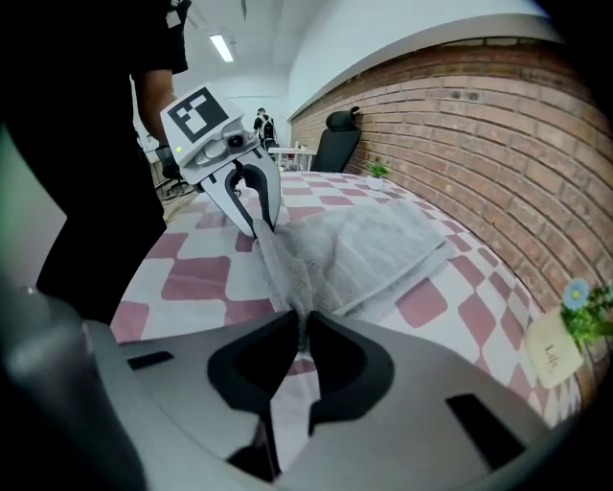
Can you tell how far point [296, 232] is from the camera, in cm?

21.1

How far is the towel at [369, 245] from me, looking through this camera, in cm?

20.3

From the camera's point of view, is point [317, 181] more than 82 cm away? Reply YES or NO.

NO

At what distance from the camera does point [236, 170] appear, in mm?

164

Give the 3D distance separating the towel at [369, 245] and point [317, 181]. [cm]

36.6

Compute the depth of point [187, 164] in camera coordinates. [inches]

5.3

